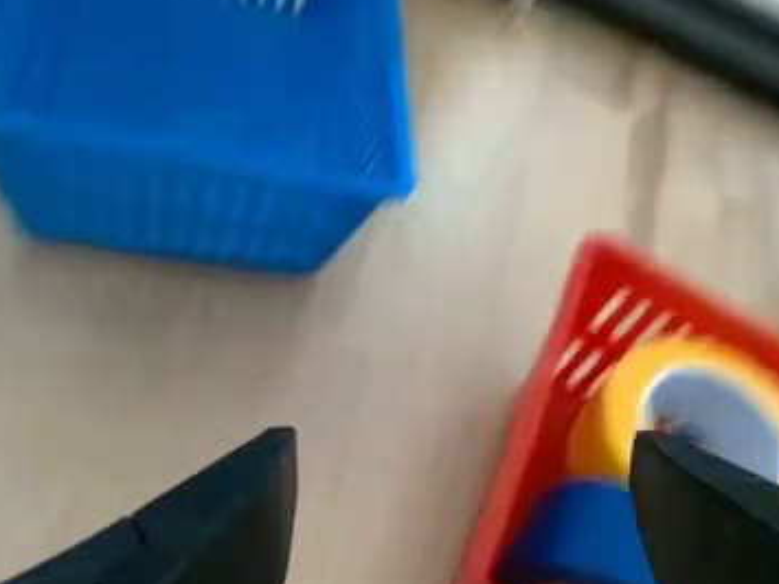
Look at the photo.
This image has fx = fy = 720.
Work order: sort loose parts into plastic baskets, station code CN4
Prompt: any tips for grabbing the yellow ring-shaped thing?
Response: Pinch it across its rim with one finger in the hole, and keep clear of the basket wall.

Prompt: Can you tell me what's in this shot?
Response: A blurry wrist view of a light wood-look surface with a blue plastic basket at upper left, a red basket at lower right holding a yellow ring-shaped item and a blue object, and dark gripper fingers along the bottom edge.

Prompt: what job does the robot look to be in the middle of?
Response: It looks like the gripper is picking items from or placing them into plastic baskets on a table.

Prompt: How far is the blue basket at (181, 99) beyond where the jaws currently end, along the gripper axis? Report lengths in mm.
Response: 163

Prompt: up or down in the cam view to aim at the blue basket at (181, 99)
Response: up

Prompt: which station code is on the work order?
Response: The station code is CN4.

